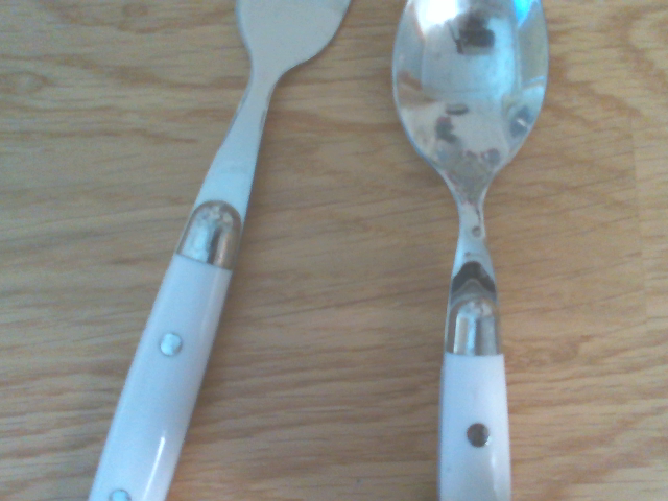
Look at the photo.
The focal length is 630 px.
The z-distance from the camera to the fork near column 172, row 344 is 5.4 in.
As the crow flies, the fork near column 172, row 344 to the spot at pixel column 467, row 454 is 2.6 in.
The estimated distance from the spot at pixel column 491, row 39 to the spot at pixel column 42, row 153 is 4.3 in.
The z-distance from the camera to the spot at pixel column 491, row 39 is 5.7 in.
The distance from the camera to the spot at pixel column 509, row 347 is 5.9 in.
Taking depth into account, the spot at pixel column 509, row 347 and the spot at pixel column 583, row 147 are 2.0 in apart.
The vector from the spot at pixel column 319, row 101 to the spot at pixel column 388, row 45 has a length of 0.8 in.
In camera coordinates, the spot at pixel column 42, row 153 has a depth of 6.0 in.
